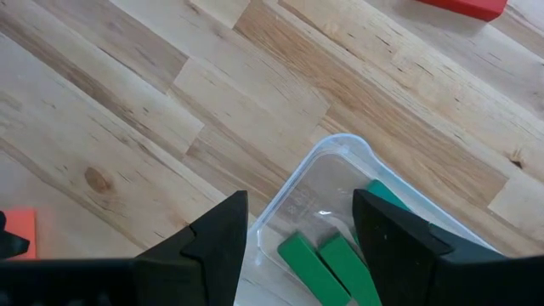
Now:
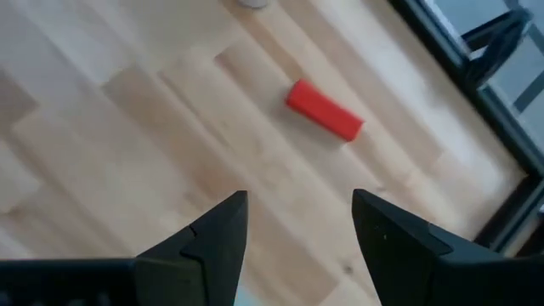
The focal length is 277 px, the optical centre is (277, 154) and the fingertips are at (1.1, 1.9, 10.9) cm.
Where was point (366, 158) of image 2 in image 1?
[517, 31]
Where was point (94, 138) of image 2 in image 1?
[236, 75]
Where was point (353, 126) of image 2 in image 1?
out of view
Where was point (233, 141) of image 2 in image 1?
[361, 49]
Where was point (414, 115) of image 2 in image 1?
out of view
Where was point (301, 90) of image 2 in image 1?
out of view
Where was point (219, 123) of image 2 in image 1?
[344, 34]
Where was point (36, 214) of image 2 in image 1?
[208, 149]
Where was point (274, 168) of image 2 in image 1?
[408, 70]
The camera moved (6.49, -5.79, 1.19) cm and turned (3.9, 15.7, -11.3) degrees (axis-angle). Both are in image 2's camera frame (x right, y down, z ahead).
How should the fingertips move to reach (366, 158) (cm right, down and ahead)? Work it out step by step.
In image 1: (517, 31)
Lens distortion: small
With the camera's turn undone = (517, 31) rotated by (-3.9, -15.7, 11.3) degrees = (418, 105)
Shift in y = 105 - 158 = -53 px
Pixels from centre = 105 - 154 = -49 px
Depth = (focal length * move down - pixels from centre * move ahead) / shift = (277 * (-5.79) - (-49) * 1.19) / (-53) = (-1603.83 - (-58.31)) / (-53) = -1545.52 / (-53) = 29.2 cm
Right of the camera = (x - centre x) * depth / focal length = (366 - 277) * 29.2 / 277 = 9.4 cm
Down from the camera = (y - centre y) * depth / focal length = (158 - 154) * 29.2 / 277 = 0.4 cm
From the fingertips = (right, down, depth) - fingertips = (9.4, 0.4, 29.2) - (1.1, 1.9, 10.9) = (8.3, -1.5, 18.3) cm
Would closing now pinch that exact spot? no
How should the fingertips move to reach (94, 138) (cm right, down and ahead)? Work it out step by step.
In image 1: (236, 75)
Lens distortion: small
With the camera's turn undone = (236, 75) rotated by (-3.9, -15.7, 11.3) degrees = (171, 75)
Shift in x = 171 - 94 = 77 px
Pixels from centre = 171 - 277 = -106 px
Depth = (focal length * move right - pixels from centre * move ahead) / shift = (277 * 6.49 - (-106) * 1.19) / 77 = (1797.73 - (-126.14)) / 77 = 1923.87 / 77 = 25.0 cm
Right of the camera = (x - centre x) * depth / focal length = (94 - 277) * 25.0 / 277 = -16.5 cm
Down from the camera = (y - centre y) * depth / focal length = (138 - 154) * 25.0 / 277 = -1.4 cm
From the fingertips = (right, down, depth) - fingertips = (-16.5, -1.4, 25.0) - (1.1, 1.9, 10.9) = (-17.6, -3.3, 14.1) cm
Would closing now pinch that exact spot? no
